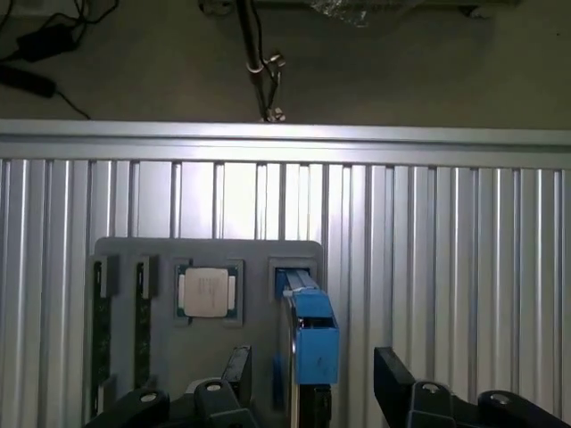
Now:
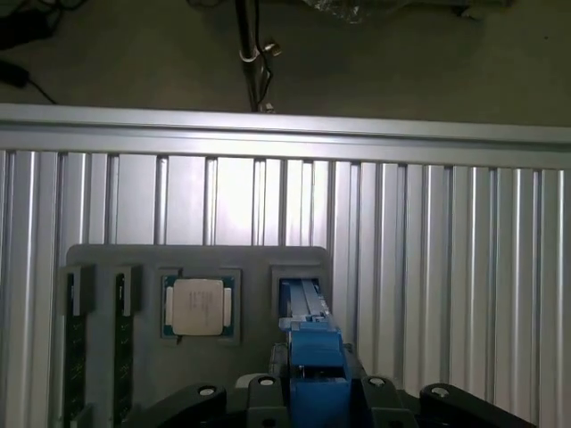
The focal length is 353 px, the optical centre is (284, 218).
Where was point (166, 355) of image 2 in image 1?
[180, 335]
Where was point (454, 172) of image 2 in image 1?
[438, 172]
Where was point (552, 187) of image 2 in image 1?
[531, 185]
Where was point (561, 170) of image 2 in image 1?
[539, 170]
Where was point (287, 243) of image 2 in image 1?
[286, 238]
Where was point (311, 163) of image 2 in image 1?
[307, 166]
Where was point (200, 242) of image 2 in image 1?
[210, 236]
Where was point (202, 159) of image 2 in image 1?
[211, 164]
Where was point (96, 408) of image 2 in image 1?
[119, 378]
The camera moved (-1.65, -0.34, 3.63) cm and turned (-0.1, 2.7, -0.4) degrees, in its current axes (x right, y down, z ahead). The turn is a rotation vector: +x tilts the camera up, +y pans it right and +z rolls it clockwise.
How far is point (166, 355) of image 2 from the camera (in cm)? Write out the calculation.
Same point in image 1: (180, 335)
Lens distortion: small
With the camera's turn undone = (180, 335) rotated by (0.1, -2.7, 0.4) degrees = (161, 335)
Parallax in y = 335 − 355 = -20 px
Pixels from centre = 335 − 218 = 117 px
Depth = (focal length × move down − pixels from centre × move ahead) ÷ parallax = (353 × (-0.34) − 117 × 3.63) ÷ (-20) = (-120.02 − 424.71) ÷ (-20) = -544.73 ÷ (-20) = 27.2 cm
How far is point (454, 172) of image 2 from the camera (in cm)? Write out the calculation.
Same point in image 1: (438, 172)
Lens distortion: small
With the camera's turn undone = (438, 172) rotated by (0.1, -2.7, 0.4) degrees = (419, 173)
Parallax in x = 419 − 454 = -35 px
Pixels from centre = 419 − 284 = 135 px
Depth = (focal length × move right − pixels from centre × move ahead) ÷ parallax = (353 × (-1.65) − 135 × 3.63) ÷ (-35) = (-582.45 − 490.05) ÷ (-35) = -1072.5 ÷ (-35) = 30.6 cm
